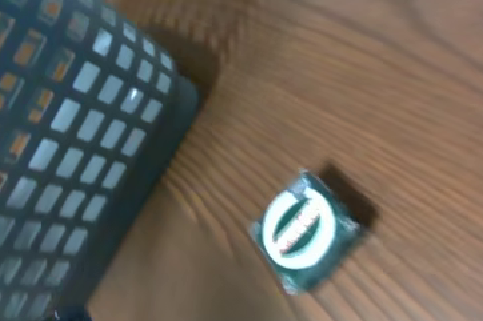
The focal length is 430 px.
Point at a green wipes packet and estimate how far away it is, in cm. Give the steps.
Location: (304, 232)
Edges: (272, 265), (338, 199)
Span in pixels = √((338 - 272)² + (265 - 199)²) = 93 px
True span ≈ 6.4 cm
Depth = focal length × true span / span in pixels = 430 × 6.4 / 93 = 29.6 cm
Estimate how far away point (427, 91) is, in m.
0.30
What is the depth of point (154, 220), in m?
0.42
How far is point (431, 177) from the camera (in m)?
0.28
